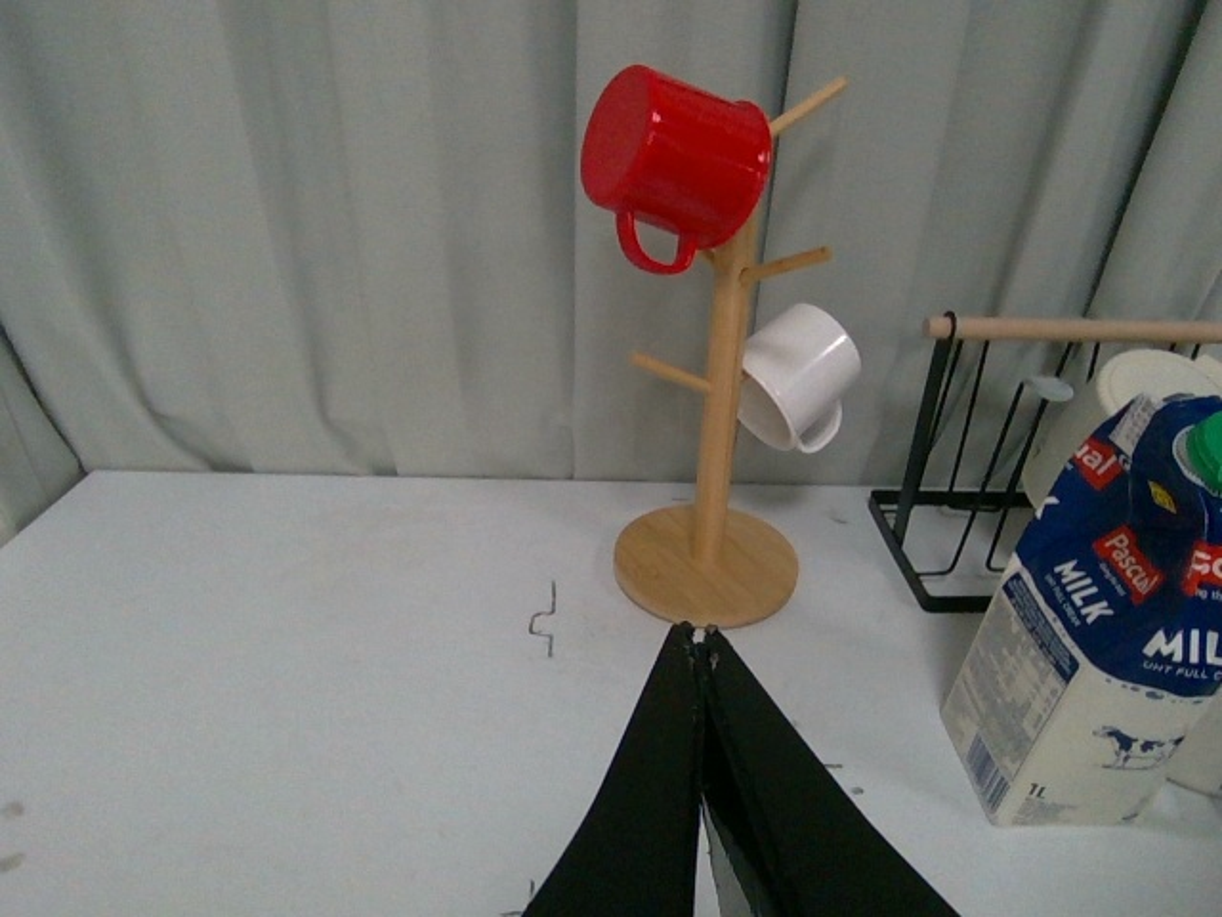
Q: Would a student be correct in claiming the camera is closer to the wooden mug tree than to the cup?
A: No
Q: If they were exactly equal in size, which would fill more of the frame: the cup or the wooden mug tree?
A: The cup
